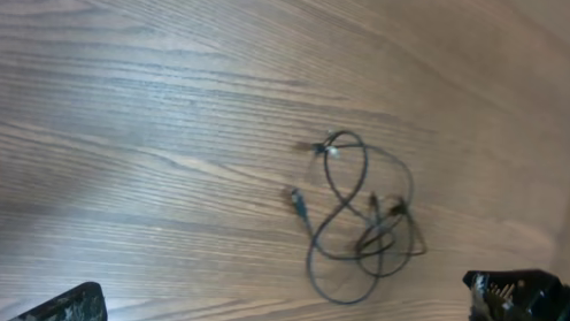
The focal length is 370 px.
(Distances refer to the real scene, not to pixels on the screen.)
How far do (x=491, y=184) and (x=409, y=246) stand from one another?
0.227 m

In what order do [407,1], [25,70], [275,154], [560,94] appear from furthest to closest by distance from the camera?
[560,94], [407,1], [275,154], [25,70]

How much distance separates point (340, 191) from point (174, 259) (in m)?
0.237

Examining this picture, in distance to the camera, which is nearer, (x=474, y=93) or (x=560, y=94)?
(x=474, y=93)

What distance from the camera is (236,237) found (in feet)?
1.486

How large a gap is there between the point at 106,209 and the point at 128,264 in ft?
0.208

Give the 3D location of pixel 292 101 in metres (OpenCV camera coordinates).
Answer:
(0.010, -0.073, 0.469)

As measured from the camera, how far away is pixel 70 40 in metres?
0.350

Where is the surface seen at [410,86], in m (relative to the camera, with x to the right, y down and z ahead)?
(0.190, -0.111, 0.564)

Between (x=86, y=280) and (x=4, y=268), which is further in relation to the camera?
(x=86, y=280)

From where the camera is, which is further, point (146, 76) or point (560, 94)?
point (560, 94)

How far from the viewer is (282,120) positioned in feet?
1.525

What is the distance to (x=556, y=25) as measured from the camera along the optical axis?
70.0cm

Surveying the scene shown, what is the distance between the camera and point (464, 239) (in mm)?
675

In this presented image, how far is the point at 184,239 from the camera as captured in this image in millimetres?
422

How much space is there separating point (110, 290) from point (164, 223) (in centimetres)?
8.7

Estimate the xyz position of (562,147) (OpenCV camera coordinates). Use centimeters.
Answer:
(61.2, -2.8, 80.4)

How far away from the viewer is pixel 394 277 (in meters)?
0.596

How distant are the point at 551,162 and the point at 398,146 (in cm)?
46.5

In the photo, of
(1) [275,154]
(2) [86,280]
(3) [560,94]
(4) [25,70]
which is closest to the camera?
(4) [25,70]

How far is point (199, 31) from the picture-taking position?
0.405 m

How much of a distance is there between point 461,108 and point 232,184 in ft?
1.376

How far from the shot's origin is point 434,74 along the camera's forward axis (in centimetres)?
58.5
